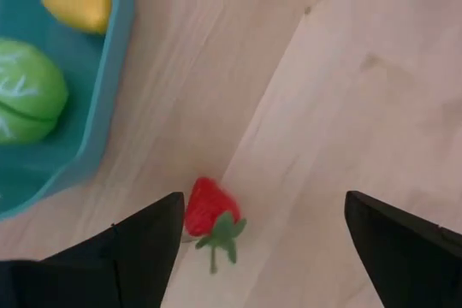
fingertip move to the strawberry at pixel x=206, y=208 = left: 0.03 metres; down: 0.02 metres; forward: 0.03 metres
